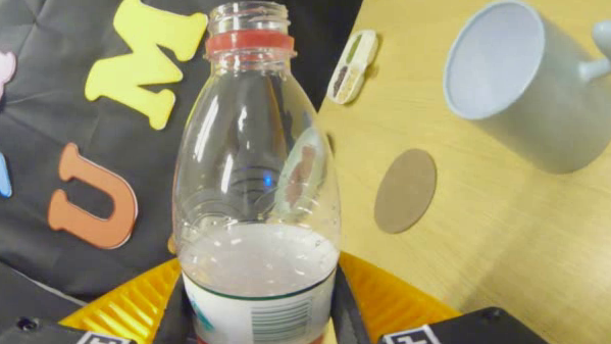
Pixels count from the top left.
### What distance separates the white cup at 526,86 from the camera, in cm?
13.3 centimetres.

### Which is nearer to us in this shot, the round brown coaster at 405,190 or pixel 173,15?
The round brown coaster at 405,190.

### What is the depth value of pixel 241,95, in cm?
9.9 centimetres.

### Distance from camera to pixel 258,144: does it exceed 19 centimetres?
No.

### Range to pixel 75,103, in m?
0.740 metres.

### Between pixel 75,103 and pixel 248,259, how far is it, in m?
0.910 metres.

